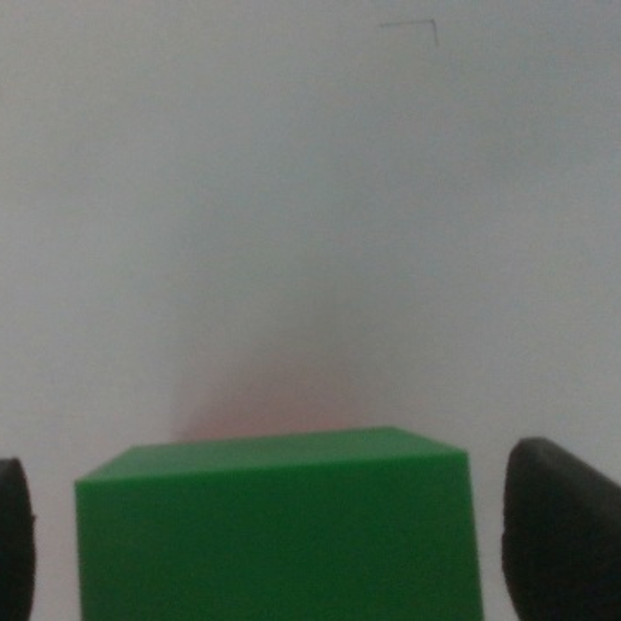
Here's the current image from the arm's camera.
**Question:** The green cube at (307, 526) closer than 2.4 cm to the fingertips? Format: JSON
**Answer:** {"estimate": true}

